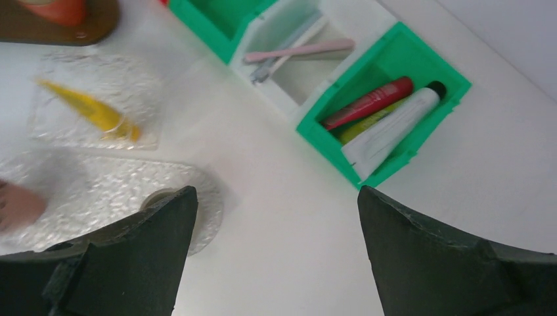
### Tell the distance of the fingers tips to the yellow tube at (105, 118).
around 9 inches

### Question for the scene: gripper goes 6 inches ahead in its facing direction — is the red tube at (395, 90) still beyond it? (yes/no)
yes

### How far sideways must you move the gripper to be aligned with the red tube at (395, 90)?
right by 6 inches

